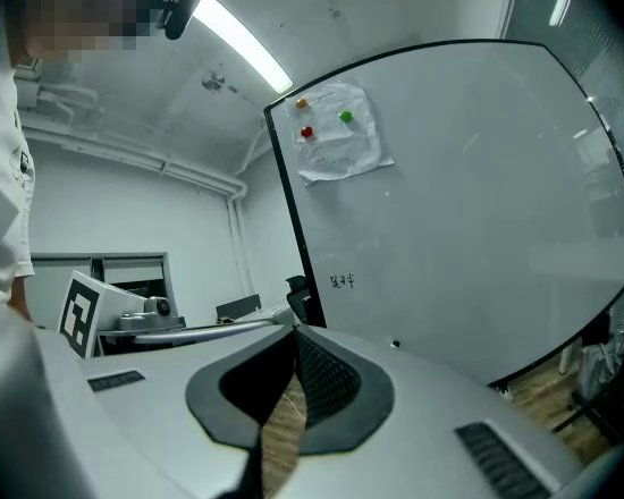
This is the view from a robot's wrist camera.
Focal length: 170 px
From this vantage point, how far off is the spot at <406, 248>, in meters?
Around 0.316m.
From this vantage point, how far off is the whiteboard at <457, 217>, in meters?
Around 0.279m.
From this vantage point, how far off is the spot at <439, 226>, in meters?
Around 0.293m.
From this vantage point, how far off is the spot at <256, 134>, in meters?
Around 2.337m.
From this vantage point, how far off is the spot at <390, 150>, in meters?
Around 0.318m.
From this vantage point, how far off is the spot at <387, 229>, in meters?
Around 0.328m.
